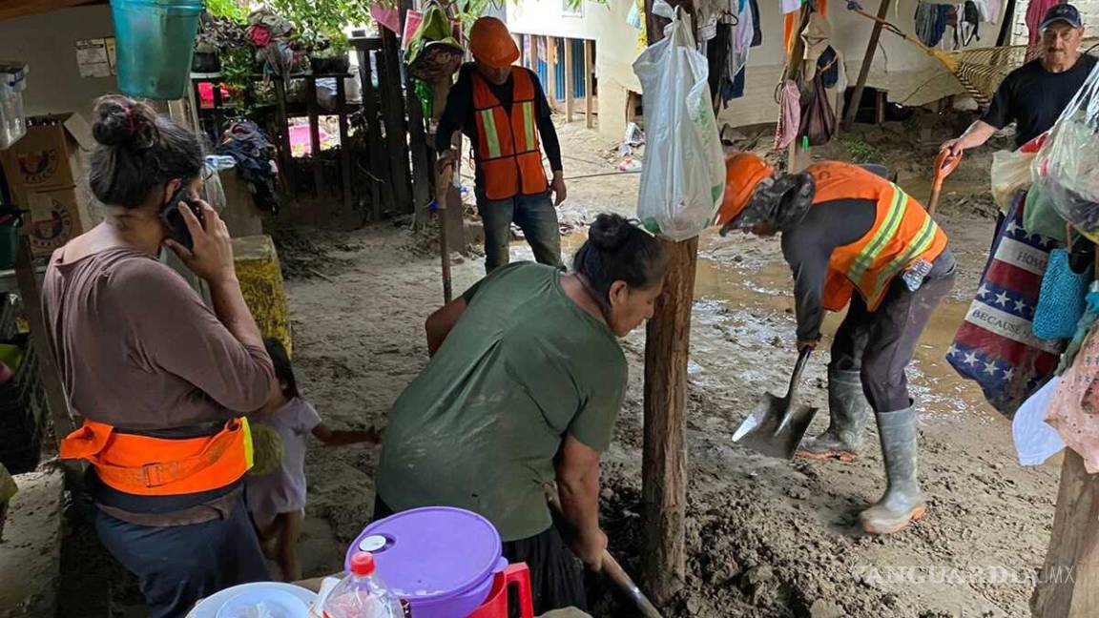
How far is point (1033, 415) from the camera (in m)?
1.69
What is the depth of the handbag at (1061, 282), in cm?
176.5
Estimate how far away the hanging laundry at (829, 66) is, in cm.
725.0
